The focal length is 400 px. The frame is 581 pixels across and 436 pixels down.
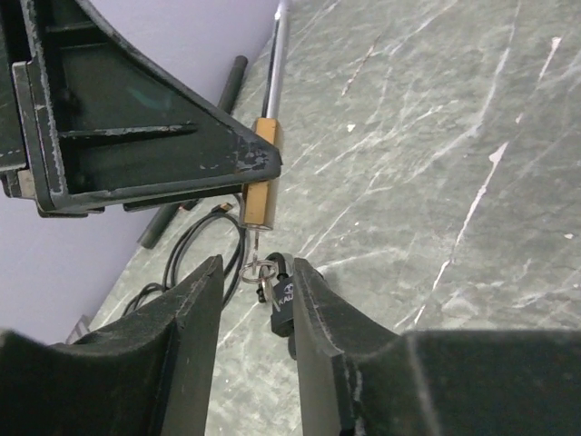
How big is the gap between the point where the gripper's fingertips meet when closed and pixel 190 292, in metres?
0.048

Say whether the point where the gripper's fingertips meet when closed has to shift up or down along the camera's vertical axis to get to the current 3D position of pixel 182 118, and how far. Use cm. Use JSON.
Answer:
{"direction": "up", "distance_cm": 5.6}

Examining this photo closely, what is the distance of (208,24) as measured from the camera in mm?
695

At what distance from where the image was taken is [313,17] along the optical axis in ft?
2.194

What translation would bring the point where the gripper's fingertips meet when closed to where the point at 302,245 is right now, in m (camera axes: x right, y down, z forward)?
(0.026, 0.012, 0.281)

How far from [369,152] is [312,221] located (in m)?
0.098

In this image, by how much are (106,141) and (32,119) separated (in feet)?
0.078

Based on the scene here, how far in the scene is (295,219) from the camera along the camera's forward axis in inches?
17.98

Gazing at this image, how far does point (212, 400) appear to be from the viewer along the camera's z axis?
0.405 metres

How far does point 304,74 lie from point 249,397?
1.493ft

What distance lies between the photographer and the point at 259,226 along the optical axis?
0.552 feet

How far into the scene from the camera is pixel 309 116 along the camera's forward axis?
53.8 cm

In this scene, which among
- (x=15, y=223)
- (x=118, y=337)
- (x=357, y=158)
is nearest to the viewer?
(x=118, y=337)

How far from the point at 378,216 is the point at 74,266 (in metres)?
0.525

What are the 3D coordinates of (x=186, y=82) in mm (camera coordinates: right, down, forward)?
(-187, -244, 696)

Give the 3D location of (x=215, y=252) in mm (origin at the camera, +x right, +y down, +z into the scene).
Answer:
(-100, 45, 523)

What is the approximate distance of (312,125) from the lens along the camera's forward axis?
20.59 inches

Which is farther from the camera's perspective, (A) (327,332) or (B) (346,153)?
(B) (346,153)

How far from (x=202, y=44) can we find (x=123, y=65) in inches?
24.27

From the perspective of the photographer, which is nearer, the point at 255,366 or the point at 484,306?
the point at 484,306

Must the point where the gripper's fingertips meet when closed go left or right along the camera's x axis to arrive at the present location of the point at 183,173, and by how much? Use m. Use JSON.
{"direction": "left", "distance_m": 0.028}

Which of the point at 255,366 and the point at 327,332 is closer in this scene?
the point at 327,332

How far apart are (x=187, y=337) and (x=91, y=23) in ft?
0.387

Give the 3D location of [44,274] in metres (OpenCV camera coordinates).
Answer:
(-0.402, 0.092, 0.620)

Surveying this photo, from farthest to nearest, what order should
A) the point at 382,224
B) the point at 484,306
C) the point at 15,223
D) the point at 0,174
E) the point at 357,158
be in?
the point at 15,223 → the point at 357,158 → the point at 382,224 → the point at 484,306 → the point at 0,174

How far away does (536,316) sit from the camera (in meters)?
0.266

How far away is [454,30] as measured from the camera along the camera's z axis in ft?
1.453
